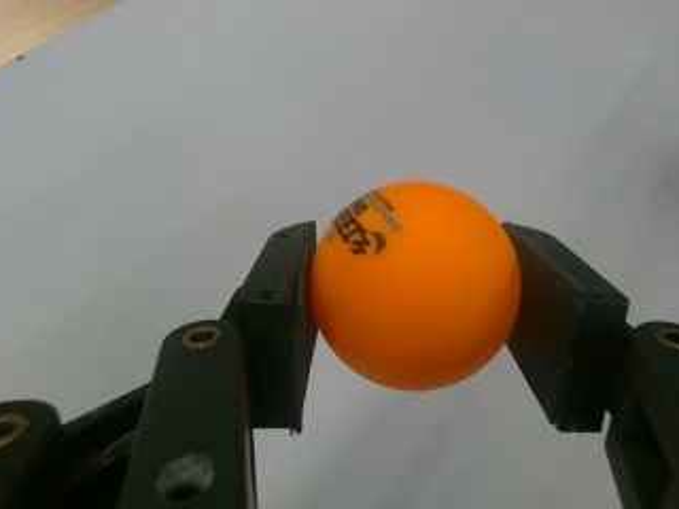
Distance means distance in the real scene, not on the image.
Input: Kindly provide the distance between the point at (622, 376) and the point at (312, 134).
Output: ~8.6 in
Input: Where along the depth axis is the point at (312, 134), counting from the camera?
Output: ~10.3 in
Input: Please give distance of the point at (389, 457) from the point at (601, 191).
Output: ~7.8 in
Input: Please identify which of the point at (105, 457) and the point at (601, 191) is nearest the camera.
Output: The point at (105, 457)
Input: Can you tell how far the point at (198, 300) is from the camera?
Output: ~8.4 in
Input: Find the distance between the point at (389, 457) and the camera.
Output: ~7.6 in
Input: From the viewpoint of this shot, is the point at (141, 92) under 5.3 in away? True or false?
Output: False
